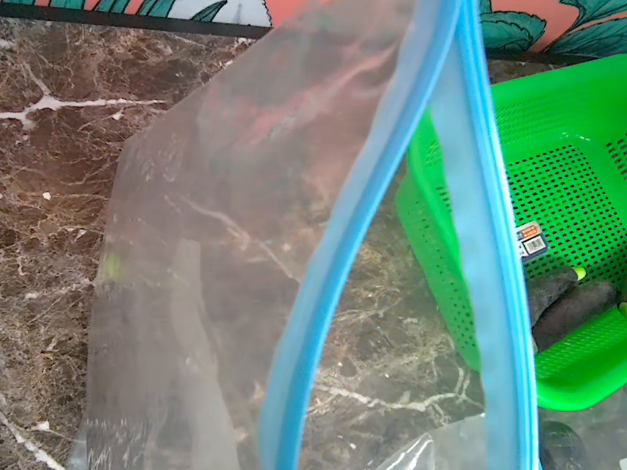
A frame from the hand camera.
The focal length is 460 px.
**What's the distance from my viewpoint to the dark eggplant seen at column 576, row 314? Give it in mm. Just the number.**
472

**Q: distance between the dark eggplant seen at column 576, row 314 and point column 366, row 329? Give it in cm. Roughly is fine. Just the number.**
22

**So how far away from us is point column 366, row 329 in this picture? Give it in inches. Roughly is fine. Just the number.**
17

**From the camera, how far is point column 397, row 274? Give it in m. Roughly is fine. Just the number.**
0.46

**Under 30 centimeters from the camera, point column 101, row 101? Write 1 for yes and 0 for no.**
0

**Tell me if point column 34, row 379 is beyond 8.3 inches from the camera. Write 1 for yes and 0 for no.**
1

